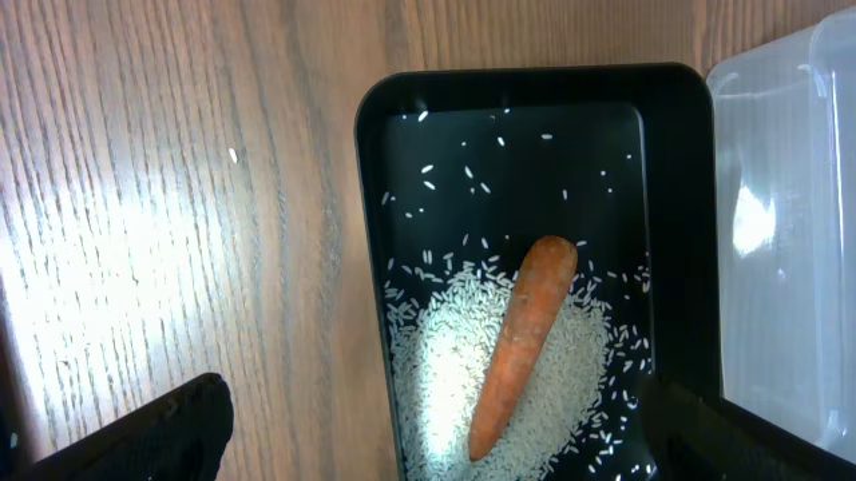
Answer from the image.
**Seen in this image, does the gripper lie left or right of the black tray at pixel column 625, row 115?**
left

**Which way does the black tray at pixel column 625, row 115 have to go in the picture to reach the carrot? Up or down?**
down

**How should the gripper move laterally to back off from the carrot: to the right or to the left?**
left

